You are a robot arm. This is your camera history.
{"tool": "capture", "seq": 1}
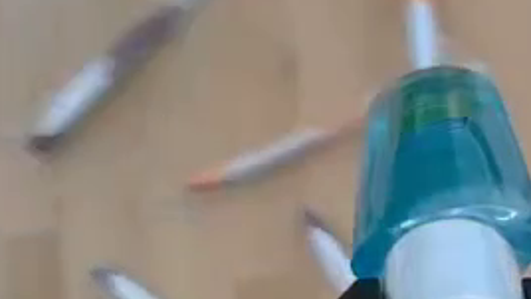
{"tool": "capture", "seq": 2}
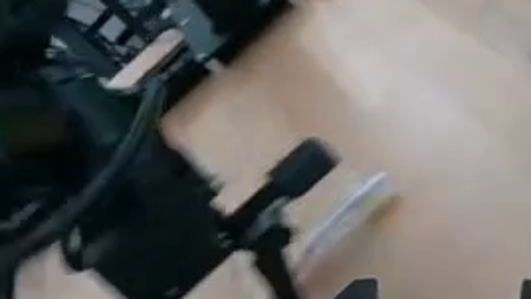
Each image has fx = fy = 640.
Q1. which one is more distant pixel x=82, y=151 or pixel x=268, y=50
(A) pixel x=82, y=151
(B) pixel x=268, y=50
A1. B

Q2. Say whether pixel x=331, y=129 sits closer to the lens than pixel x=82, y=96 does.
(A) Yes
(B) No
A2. B

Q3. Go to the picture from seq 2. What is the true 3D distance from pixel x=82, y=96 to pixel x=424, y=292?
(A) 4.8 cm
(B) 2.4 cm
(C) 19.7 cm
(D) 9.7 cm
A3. C

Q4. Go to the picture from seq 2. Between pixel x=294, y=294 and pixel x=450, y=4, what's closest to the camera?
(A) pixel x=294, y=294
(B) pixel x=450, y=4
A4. A

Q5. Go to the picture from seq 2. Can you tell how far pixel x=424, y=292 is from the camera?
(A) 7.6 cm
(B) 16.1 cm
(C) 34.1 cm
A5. C

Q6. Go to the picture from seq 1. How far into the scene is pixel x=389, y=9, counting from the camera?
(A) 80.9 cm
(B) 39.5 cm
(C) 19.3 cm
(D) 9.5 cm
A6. B

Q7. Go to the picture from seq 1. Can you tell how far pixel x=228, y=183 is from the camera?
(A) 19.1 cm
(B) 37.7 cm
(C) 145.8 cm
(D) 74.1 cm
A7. B

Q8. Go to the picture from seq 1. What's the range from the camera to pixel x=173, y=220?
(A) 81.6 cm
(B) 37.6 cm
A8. B

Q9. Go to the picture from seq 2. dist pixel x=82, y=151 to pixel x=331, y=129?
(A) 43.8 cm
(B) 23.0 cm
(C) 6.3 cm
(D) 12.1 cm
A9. B

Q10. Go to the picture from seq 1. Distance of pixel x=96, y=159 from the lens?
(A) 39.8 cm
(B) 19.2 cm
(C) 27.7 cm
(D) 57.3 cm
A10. A

